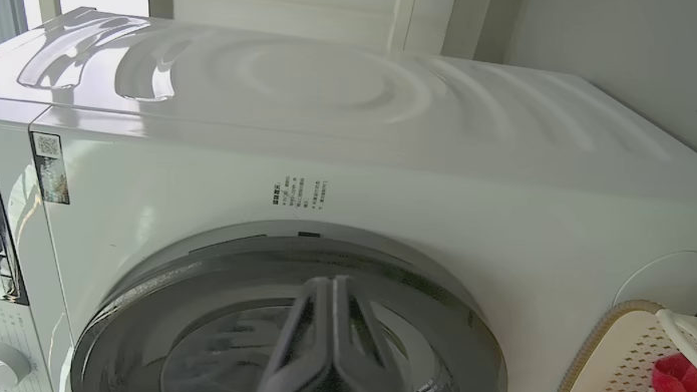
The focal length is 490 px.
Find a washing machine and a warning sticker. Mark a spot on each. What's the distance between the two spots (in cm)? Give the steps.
Washing machine: at (167, 166), depth ≈ 41.9 cm
Warning sticker: at (297, 191), depth ≈ 43.0 cm
Difference in the image plane ≈ 11.2 cm
Depth difference = 43.0 − 41.9 = 1.1 cm
Total distance = √(difference in the image plane² + depth difference²) = √(11.2² + 1.1²) = 11.3 cm
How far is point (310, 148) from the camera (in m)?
0.430
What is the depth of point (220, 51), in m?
0.617
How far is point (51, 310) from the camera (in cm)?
51.5
